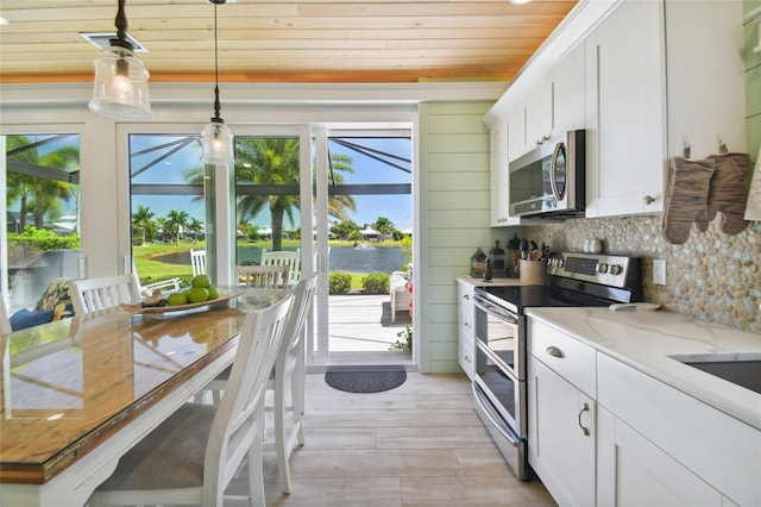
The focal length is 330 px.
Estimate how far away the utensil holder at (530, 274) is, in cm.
249.2
